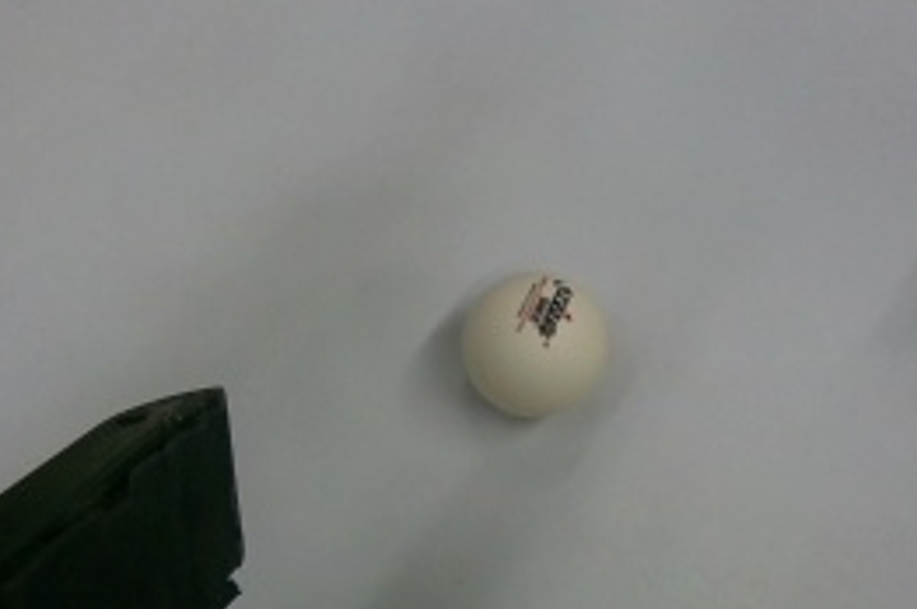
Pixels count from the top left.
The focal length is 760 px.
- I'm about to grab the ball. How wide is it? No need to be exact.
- ~4cm
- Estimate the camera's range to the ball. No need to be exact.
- ~19cm
